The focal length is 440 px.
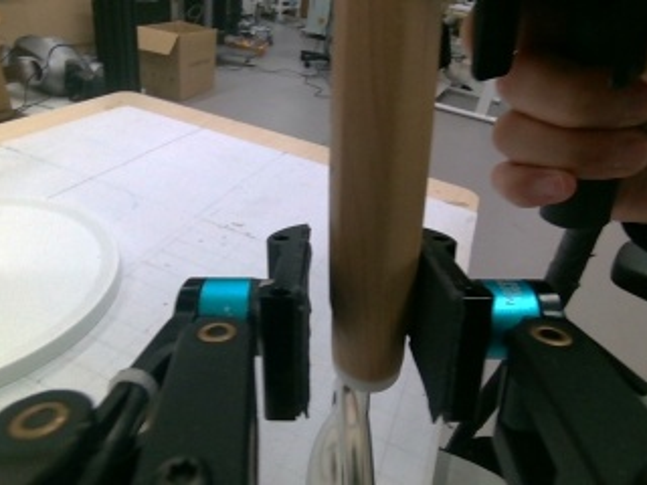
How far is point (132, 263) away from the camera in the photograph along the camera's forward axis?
0.34 m

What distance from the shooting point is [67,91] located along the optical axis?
2.27 meters

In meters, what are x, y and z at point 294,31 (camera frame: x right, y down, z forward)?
(-0.335, -2.398, 4.957)

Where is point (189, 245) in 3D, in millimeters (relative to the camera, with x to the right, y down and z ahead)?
(-115, 3, 373)

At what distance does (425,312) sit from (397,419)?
0.20 metres

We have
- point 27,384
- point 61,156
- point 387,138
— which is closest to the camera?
point 387,138

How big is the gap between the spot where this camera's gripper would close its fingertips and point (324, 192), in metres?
0.39

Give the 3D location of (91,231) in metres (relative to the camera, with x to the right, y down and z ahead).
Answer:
(-0.187, -0.009, 0.350)

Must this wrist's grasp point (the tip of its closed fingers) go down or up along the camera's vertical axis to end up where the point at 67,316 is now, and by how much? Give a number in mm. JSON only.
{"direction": "down", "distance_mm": 39}

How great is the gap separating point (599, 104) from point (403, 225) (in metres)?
0.09

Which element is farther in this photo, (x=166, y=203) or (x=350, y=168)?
(x=166, y=203)

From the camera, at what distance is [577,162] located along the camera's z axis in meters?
0.14

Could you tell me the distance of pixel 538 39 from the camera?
13.9 cm

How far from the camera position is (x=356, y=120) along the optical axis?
0.08m

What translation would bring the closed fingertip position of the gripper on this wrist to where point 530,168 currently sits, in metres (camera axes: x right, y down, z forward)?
(0.065, -0.033, 0.041)

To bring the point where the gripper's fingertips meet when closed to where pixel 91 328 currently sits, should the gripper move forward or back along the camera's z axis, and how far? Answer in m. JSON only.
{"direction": "forward", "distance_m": 0.167}

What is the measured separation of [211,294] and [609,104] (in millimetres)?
127

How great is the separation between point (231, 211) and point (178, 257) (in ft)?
0.29

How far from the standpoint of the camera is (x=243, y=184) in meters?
0.48

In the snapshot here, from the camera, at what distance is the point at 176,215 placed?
40.7 cm

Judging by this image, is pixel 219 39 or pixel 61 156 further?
pixel 219 39

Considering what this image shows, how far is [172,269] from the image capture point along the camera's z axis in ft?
1.13

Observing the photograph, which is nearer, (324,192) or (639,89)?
(639,89)

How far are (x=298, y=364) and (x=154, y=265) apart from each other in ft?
0.96

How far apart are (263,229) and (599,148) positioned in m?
0.31

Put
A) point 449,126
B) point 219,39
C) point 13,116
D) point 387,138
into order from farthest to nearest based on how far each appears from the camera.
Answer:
point 219,39, point 449,126, point 13,116, point 387,138

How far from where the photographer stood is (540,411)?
0.200ft
